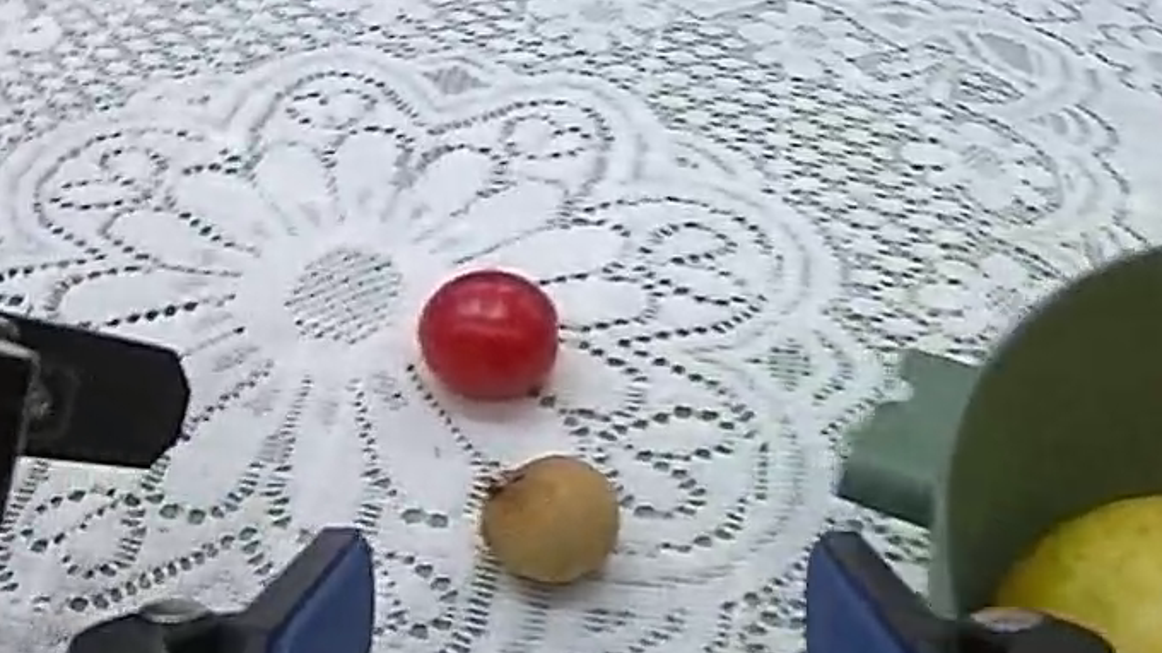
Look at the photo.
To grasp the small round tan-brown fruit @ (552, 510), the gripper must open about 27 mm.
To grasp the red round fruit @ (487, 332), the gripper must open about 32 mm.
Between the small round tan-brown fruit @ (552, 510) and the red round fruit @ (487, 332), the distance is 54 mm.
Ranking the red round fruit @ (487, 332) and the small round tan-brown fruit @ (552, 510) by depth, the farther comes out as the red round fruit.
